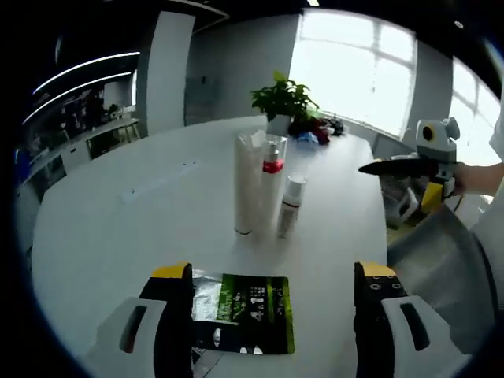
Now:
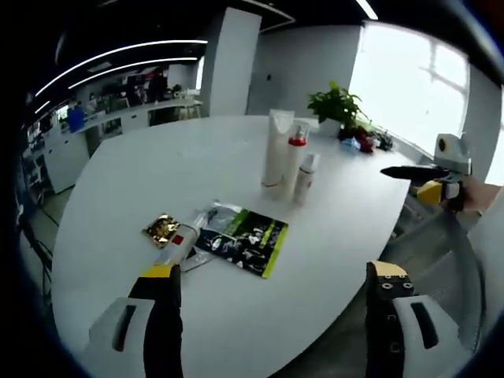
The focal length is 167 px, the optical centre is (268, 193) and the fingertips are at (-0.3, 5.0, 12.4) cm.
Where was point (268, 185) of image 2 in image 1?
[245, 232]
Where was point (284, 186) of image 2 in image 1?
[262, 222]
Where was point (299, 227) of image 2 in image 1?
[298, 273]
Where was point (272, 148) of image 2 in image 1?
[245, 183]
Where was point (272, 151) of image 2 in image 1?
[246, 187]
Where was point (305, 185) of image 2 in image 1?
[293, 220]
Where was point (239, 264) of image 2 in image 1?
[257, 352]
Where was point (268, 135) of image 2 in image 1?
[236, 164]
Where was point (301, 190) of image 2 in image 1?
[287, 226]
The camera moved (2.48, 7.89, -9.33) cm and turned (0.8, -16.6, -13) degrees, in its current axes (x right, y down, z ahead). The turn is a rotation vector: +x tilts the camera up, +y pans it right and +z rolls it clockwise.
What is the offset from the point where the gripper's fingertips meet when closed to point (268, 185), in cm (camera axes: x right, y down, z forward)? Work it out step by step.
Same point in image 1: (245, 232)
Lens distortion: small
Without the rotation = (245, 232) rotated by (-0.8, 16.6, 13) degrees = (285, 234)
Disparity in y = 234 - 185 = 49 px
Pixels from centre = 234 - 193 = 41 px
Depth = (focal length * move down - pixels from centre * move ahead) / disparity = (167 * 7.89 - 41 * (-9.33)) / 49 = (1317.63 - (-382.53)) / 49 = 1700.16 / 49 = 34.7 cm
Right of the camera ≈ -0.1 cm
Down from the camera ≈ -1.8 cm
Offset = (right, down, depth) - fingertips = (-0.1, -1.8, 34.7) - (-0.3, 5.0, 12.4) = (0.2, -6.8, 22.3) cm
Would the fingertips close on that exact spot? no
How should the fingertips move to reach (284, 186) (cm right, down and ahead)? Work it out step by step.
Same point in image 1: (262, 222)
Lens distortion: small
Without the rotation = (262, 222) rotated by (-0.8, 16.6, 13) degrees = (304, 229)
Disparity in y = 229 - 186 = 43 px
Pixels from centre = 229 - 193 = 36 px
Depth = (focal length * move down - pixels from centre * move ahead) / disparity = (167 * 7.89 - 36 * (-9.33)) / 43 = (1317.63 - (-335.88)) / 43 = 1653.51 / 43 = 38.5 cm
Right of the camera ≈ 3.7 cm
Down from the camera ≈ -1.8 cm
Offset = (right, down, depth) - fingertips = (3.7, -1.8, 38.5) - (-0.3, 5.0, 12.4) = (4.0, -6.8, 26.1) cm
Would the fingertips close on that exact spot? no
